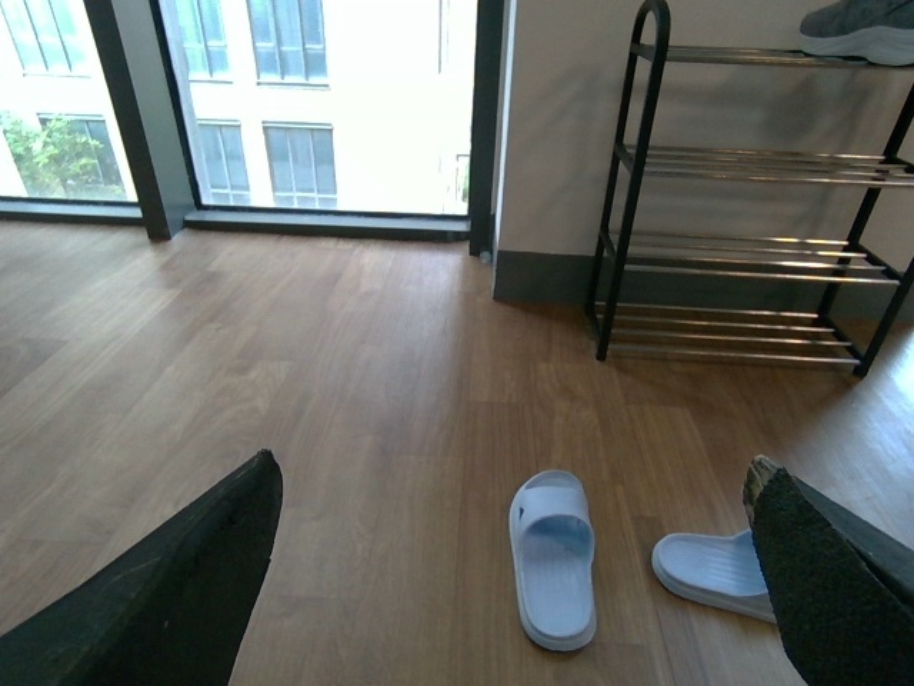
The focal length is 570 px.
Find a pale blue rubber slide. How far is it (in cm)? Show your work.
Pixel: (550, 528)
Edges: (544, 472), (566, 651)
Size in pixels = sqrt((566 - 544)**2 + (651 - 472)**2) = 180 px
Actual size ~ 22.5 cm
Distance = focal length * actual size / size in pixels = 570 * 22.5 / 180 = 71.2 cm
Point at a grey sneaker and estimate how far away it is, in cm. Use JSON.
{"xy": [874, 29], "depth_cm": 74.7}
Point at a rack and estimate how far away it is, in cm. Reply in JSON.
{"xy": [820, 263], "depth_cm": 114.5}
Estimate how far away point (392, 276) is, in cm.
137.3
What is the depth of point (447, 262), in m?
1.450
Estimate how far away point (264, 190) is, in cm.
178.7
